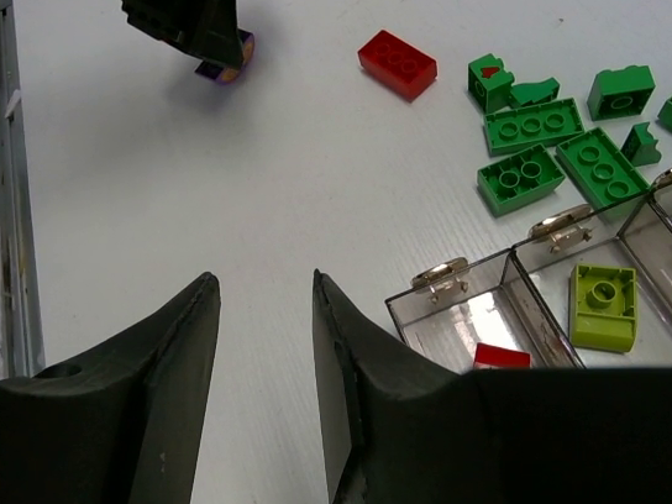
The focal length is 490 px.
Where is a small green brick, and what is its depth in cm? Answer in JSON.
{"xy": [489, 80], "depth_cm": 36.4}
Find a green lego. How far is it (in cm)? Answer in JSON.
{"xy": [602, 321], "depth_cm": 28.6}
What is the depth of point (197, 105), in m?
0.498
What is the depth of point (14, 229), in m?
0.517
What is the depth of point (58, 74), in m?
0.601
